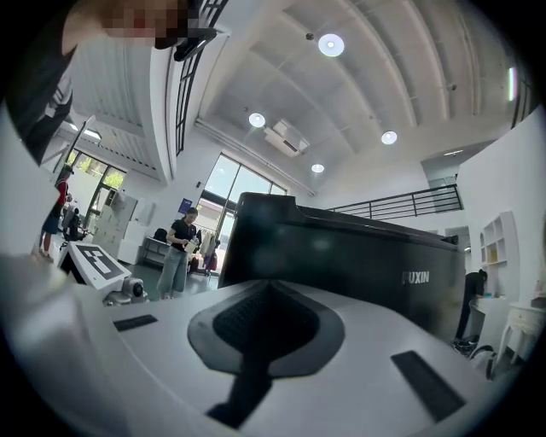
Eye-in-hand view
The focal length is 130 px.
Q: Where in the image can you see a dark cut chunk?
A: I don't see a dark cut chunk.
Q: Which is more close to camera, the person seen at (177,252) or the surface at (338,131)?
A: the person seen at (177,252)
